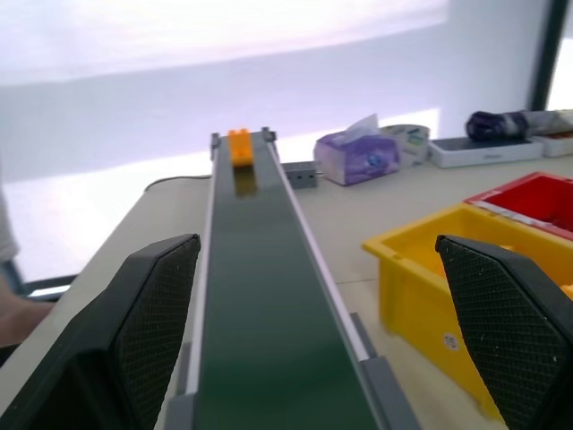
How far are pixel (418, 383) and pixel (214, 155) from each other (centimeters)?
44.6
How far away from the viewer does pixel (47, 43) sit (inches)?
29.7
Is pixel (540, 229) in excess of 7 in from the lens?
Yes
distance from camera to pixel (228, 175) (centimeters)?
47.8
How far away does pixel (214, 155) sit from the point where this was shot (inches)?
22.6
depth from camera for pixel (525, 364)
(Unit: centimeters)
6.6
